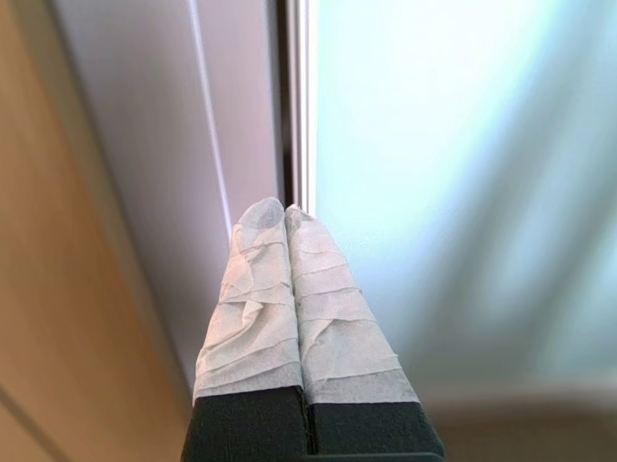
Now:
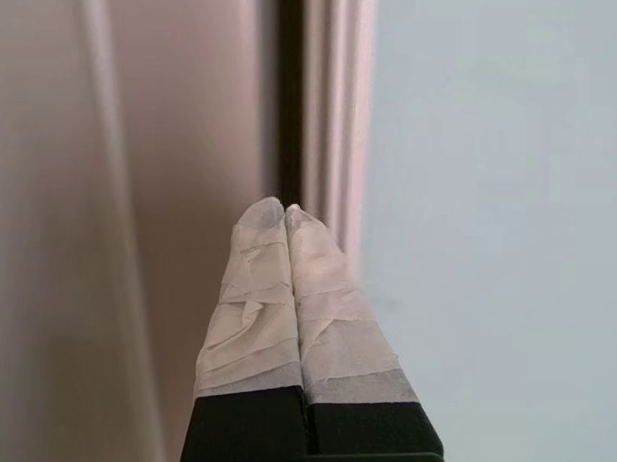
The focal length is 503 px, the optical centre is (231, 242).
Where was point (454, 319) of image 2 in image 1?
out of view
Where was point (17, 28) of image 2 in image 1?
out of view
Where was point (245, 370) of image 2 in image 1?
moved
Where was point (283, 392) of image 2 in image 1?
on the gripper
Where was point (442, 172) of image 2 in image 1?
out of view
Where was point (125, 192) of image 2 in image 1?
out of view
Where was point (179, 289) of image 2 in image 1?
out of view
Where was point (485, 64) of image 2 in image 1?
out of view
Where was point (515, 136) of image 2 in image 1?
out of view
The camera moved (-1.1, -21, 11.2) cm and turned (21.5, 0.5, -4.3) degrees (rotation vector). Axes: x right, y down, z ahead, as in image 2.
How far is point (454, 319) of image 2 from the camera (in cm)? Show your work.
Match in image 1: out of view, so can't triangulate
Depth by eye ≈ 22.2 cm
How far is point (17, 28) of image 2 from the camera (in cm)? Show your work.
Match in image 1: out of view, so can't triangulate
Depth by eye ≈ 15.8 cm
